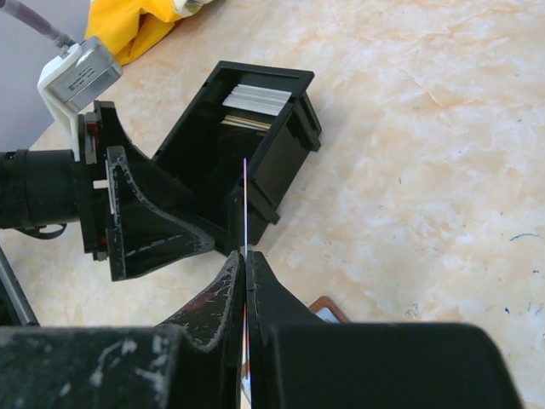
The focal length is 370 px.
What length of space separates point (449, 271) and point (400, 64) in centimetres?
23.3

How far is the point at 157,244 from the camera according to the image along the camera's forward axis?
0.282 meters

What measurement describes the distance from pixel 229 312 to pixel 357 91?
37.1 centimetres

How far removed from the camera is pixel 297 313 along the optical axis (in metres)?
0.085

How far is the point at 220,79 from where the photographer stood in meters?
0.389

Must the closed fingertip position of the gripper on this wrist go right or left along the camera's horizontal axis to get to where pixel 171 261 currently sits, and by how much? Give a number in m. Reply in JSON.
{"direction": "left", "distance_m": 0.072}

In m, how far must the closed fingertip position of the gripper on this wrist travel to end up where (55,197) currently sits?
0.177

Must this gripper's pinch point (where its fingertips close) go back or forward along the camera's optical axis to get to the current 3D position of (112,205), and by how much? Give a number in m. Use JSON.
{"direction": "forward", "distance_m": 0.090}

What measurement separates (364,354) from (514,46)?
0.431 meters

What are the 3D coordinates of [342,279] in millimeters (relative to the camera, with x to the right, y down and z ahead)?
(60, 65, 319)

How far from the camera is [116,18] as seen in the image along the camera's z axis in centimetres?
56.3

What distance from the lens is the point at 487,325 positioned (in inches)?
10.41

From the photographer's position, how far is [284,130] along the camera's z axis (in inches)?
13.26

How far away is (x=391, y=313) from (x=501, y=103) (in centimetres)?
21.5

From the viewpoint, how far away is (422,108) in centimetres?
36.7

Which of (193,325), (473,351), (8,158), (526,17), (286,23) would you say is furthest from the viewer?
(286,23)

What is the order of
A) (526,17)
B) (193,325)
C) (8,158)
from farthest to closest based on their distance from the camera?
(526,17) → (8,158) → (193,325)

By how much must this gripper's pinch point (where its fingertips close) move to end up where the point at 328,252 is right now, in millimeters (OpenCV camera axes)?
(60, 22, 186)

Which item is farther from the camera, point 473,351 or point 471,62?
point 471,62

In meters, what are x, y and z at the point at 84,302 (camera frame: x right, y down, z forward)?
(-0.218, 0.113, 0.417)

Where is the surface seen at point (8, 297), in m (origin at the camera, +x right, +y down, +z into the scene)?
(-0.346, 0.122, 0.463)

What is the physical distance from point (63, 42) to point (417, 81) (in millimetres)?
324

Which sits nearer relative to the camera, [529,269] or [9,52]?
[529,269]

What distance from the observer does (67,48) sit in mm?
221

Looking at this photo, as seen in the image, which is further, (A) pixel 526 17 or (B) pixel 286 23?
(B) pixel 286 23

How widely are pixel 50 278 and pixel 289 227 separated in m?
0.325

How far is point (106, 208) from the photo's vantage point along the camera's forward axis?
25.7 centimetres
